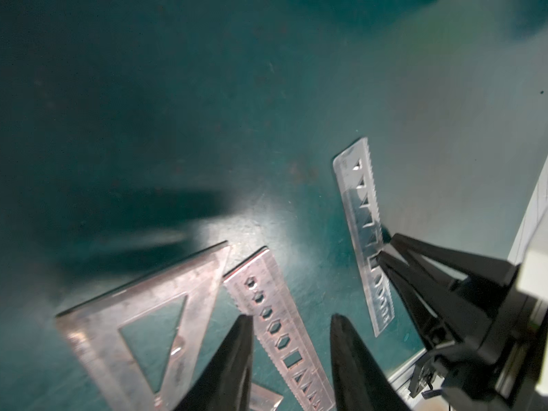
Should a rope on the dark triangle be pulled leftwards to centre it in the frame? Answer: no
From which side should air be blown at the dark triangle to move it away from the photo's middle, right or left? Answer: right
